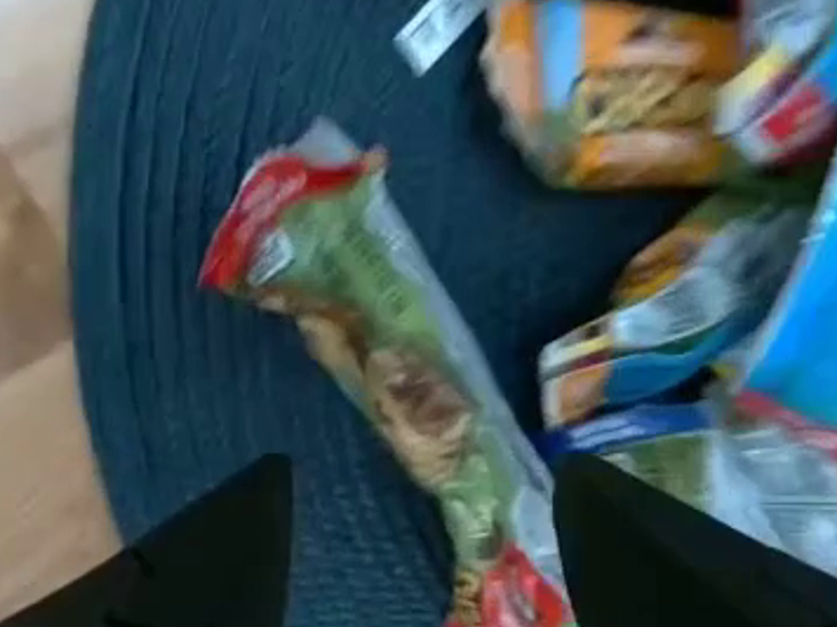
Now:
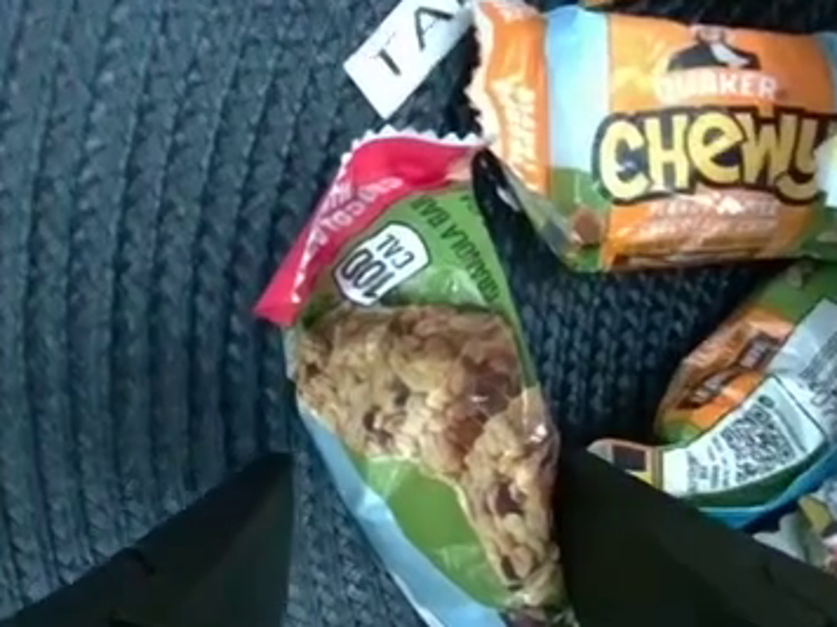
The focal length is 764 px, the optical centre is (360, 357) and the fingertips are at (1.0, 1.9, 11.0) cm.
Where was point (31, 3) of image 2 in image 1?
out of view
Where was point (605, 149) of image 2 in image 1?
[578, 96]
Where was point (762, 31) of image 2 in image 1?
[692, 14]
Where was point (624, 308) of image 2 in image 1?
[595, 221]
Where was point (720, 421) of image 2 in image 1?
[656, 293]
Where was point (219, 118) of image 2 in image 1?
[312, 66]
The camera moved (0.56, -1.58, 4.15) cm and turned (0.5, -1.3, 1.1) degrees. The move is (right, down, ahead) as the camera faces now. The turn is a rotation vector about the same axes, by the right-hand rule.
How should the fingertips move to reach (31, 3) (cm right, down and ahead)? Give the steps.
Same point in image 1: out of view, so can't triangulate
Depth by eye ≈ 9.0 cm
Right of the camera = (x − centre x) × depth ÷ focal length = (31 − 360) × 9.0 ÷ 764 = -3.9 cm
Down from the camera = (y − centre y) × depth ÷ focal length = (3 − 357) × 9.0 ÷ 764 = -4.2 cm
Offset = (right, down, depth) − fingertips = (-3.9, -4.2, 9.0) − (1.0, 1.9, 11.0) = (-4.9, -6.1, -2.0) cm
Between the fingers? no
